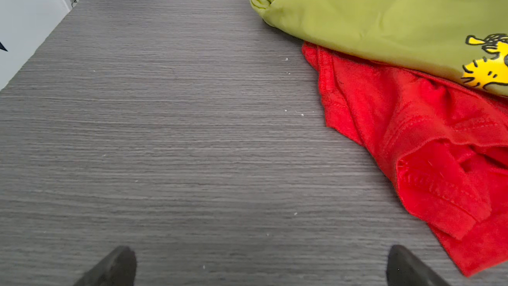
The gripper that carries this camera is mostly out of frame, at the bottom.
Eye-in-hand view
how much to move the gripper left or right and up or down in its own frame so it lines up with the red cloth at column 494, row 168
Right: 172 millimetres, down: 29 millimetres.
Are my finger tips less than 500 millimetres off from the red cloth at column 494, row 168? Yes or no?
Yes.
